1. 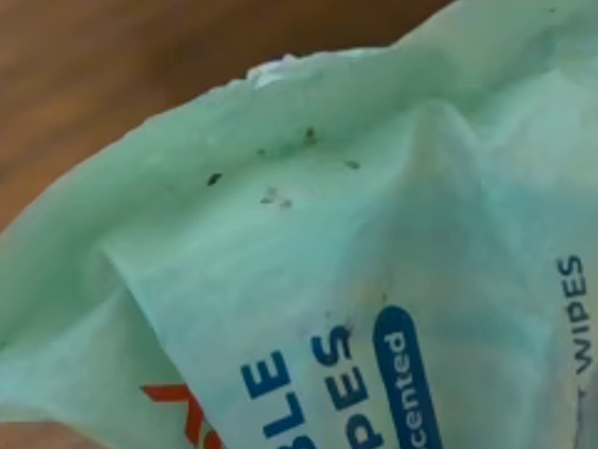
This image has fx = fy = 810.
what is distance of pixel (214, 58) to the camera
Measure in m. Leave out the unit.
0.134
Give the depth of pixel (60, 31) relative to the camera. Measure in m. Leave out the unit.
0.137
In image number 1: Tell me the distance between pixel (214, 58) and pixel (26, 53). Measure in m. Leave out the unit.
0.028
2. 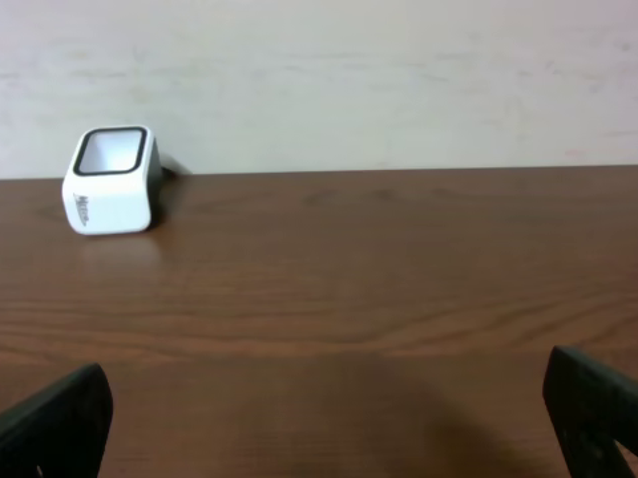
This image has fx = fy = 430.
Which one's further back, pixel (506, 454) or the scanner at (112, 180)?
scanner at (112, 180)
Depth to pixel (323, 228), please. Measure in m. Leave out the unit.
0.479
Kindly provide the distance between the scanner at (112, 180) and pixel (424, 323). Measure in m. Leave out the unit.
0.344
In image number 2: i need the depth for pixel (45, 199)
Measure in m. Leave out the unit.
0.552
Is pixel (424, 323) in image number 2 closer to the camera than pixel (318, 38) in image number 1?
No
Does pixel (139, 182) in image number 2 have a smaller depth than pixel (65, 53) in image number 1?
No
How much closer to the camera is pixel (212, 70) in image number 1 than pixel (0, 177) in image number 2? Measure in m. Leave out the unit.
0.476
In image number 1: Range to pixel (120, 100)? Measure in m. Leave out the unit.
0.135
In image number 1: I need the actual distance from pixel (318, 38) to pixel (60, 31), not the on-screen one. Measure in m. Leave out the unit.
0.039
